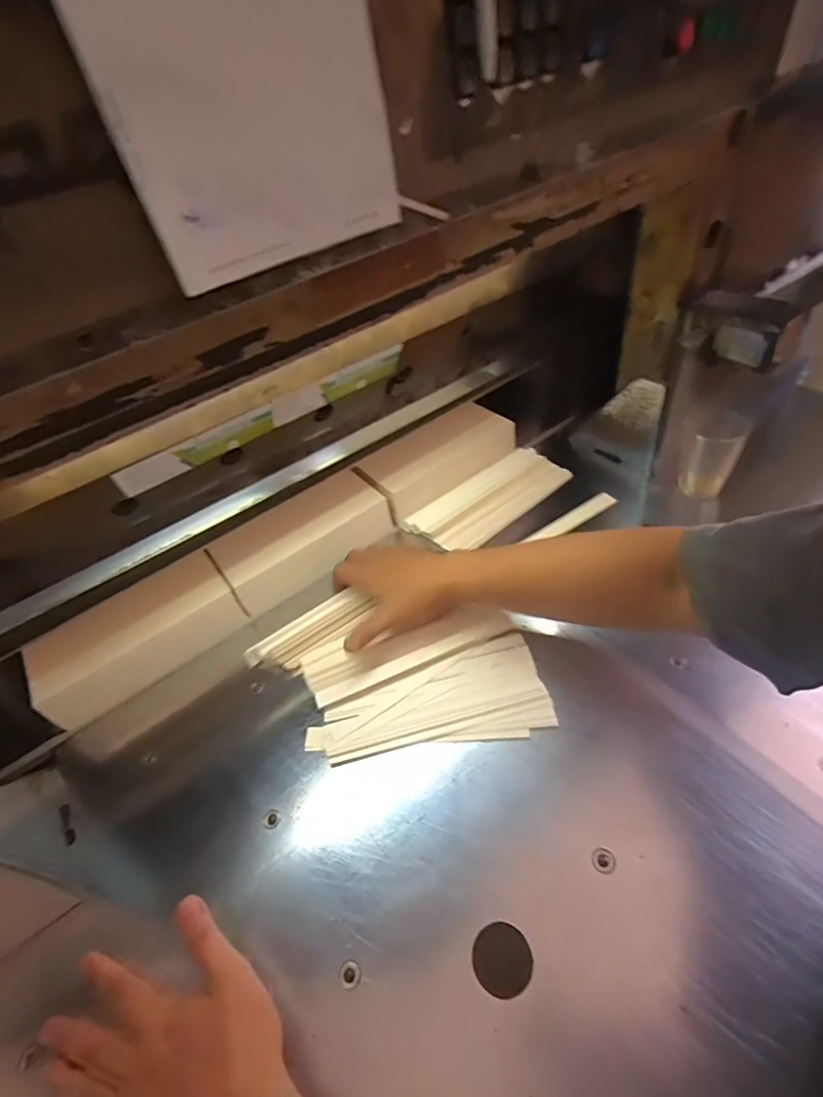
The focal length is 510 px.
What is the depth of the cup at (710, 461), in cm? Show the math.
Opposite edges: (725, 411), (689, 498)
Actual span ≈ 11.4 cm
Span in pixels = √((725 − 689)² + (498 − 411)²) = 94 px
Depth = focal length × actual span ÷ span in pixels = 510 × 11.4 ÷ 94 = 61.9 cm
